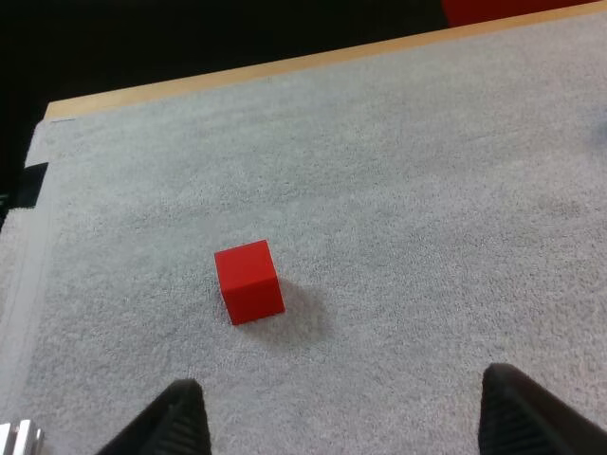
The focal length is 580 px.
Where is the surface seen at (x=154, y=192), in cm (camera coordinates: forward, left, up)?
(52.4, 14.6, 4.1)

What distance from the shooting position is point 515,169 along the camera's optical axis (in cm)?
49.1

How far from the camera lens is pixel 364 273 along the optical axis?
0.423 metres

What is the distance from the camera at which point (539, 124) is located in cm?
53.4

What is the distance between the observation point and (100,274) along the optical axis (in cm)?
45.4

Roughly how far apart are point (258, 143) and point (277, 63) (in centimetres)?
16.8

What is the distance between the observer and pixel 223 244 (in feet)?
1.519

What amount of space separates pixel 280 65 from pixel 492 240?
0.366 metres

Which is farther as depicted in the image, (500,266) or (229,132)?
(229,132)

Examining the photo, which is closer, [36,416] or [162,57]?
[36,416]

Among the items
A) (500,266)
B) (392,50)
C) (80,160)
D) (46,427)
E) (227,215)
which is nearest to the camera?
(46,427)

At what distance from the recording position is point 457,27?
0.706 metres

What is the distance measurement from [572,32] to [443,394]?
1.637 feet

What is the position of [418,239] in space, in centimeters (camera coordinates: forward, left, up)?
(44.2, -7.9, -0.1)

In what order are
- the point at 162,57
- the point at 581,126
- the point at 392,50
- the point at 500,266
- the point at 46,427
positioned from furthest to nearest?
the point at 162,57, the point at 392,50, the point at 581,126, the point at 500,266, the point at 46,427

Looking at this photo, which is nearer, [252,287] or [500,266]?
[252,287]

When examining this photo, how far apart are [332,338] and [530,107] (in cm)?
32.3

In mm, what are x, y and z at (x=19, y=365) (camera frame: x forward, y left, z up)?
(397, 202, -87)

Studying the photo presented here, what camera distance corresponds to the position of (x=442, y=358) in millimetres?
362

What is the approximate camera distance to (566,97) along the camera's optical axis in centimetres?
56.3

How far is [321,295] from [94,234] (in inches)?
8.26

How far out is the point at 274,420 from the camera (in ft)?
1.132

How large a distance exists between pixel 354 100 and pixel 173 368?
0.346 m
